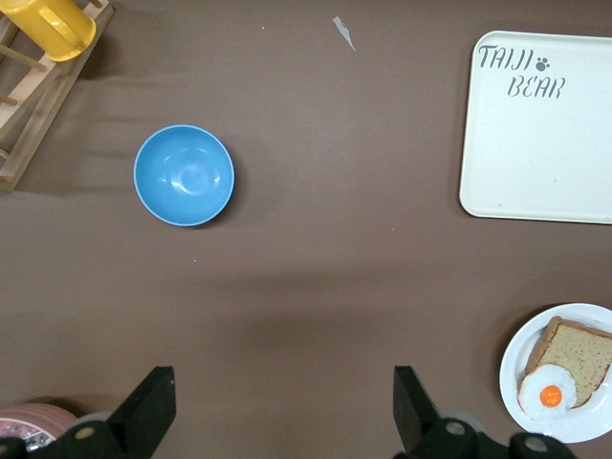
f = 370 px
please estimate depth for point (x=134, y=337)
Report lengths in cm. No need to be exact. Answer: roughly 57 cm
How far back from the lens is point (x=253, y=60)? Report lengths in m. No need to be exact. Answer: roughly 0.53 m
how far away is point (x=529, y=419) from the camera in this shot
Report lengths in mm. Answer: roughly 561 mm
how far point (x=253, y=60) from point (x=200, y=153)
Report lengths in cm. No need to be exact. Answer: roughly 15 cm
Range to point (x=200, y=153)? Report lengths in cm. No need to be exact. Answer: roughly 53 cm
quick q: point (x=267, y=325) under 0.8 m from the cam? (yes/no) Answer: yes
